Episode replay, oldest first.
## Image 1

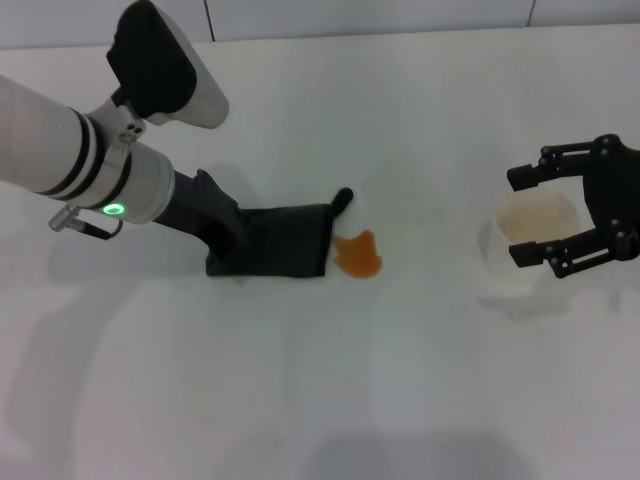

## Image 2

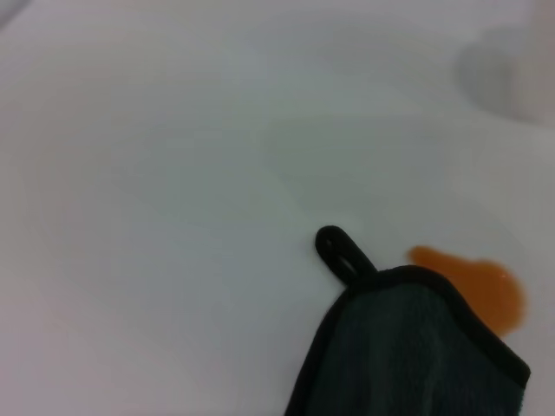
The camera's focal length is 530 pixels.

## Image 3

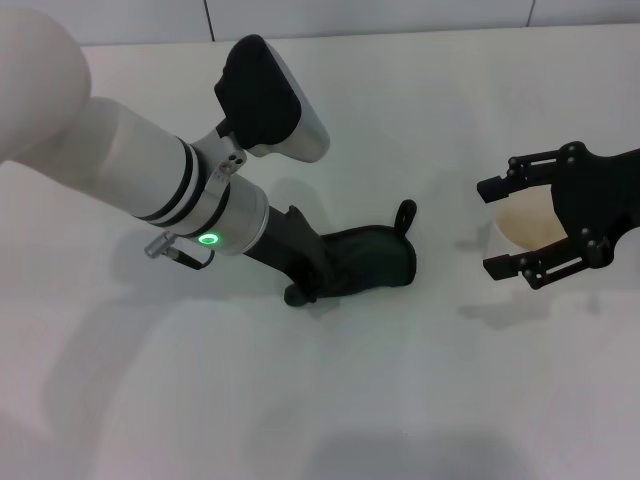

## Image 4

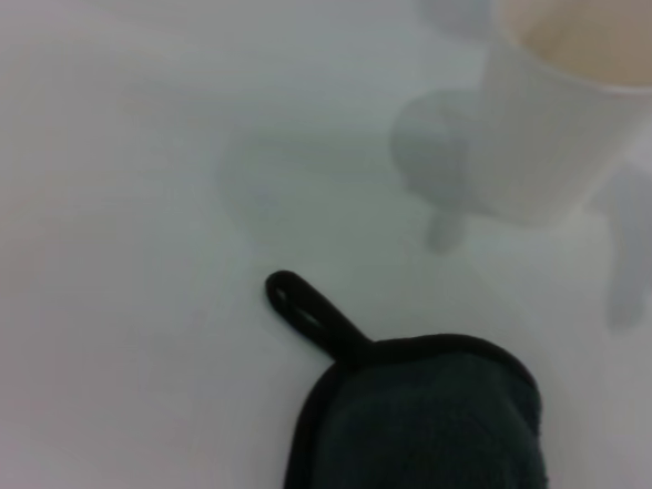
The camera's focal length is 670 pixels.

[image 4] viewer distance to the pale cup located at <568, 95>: 202 mm
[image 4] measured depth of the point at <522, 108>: 218 mm
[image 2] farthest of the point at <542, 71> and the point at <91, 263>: the point at <542, 71>
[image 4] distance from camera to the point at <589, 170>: 238 mm
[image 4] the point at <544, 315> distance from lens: 247 mm
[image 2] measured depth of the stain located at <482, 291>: 244 mm
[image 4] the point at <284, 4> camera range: 332 mm
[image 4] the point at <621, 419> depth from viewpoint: 227 mm
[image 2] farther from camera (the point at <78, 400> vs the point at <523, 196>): the point at <523, 196>
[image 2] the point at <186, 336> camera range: 235 mm
